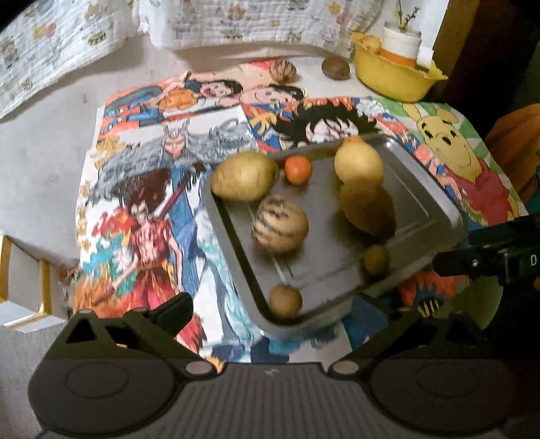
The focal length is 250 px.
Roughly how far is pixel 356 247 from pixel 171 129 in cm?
30.2

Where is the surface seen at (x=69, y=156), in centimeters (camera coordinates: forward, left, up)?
(42.6, 48.5, 18.4)

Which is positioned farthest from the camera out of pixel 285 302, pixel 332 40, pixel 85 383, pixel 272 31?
pixel 332 40

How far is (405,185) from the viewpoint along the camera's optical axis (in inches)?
12.06

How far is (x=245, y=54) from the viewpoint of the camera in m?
0.393

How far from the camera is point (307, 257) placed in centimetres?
24.7

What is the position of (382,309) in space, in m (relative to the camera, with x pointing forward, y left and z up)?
(0.104, -0.051, -0.035)

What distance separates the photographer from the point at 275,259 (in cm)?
24.2

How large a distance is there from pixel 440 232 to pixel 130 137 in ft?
1.490

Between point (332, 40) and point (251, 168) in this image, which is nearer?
point (251, 168)

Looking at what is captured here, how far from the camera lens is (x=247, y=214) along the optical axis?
0.870 ft

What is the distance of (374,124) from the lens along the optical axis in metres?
0.373

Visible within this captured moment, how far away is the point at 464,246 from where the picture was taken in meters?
0.253

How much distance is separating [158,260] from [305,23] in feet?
1.590

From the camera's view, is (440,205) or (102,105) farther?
(102,105)

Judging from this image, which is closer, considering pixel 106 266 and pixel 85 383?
pixel 85 383

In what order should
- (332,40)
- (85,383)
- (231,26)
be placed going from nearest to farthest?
1. (85,383)
2. (231,26)
3. (332,40)

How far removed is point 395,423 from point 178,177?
301 mm

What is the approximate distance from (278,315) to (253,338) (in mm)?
30

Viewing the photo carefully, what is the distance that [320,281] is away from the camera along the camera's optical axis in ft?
0.770

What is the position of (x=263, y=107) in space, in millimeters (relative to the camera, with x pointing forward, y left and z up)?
(362, 14, 201)

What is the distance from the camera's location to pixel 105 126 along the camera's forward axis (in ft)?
1.083

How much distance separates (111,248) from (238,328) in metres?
0.163
